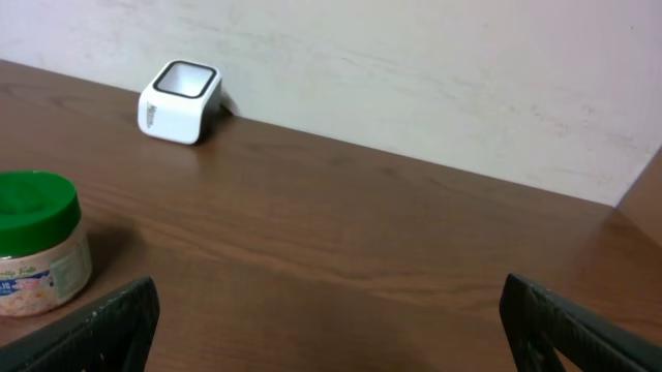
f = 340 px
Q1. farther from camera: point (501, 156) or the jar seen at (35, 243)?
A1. point (501, 156)

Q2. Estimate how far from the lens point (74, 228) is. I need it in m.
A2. 0.226 m

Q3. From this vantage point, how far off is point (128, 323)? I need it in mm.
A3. 78 mm

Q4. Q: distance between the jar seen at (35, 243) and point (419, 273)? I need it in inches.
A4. 12.7 in

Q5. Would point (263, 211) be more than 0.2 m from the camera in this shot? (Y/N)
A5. Y

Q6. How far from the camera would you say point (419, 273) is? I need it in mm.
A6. 358 mm

